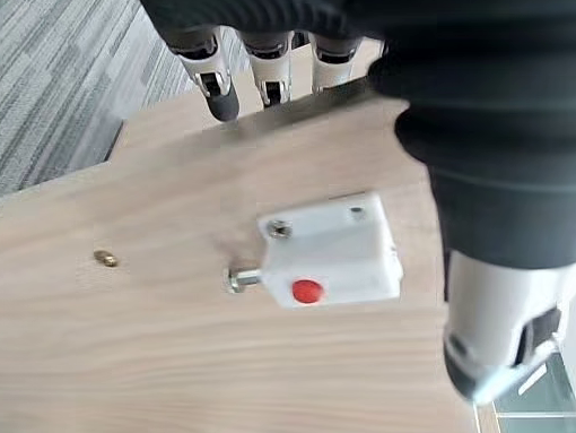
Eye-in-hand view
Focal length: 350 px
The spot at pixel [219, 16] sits 81 mm from the camera.
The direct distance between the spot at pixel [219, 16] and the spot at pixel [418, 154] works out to 55 mm.
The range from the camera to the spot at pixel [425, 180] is 98 mm.
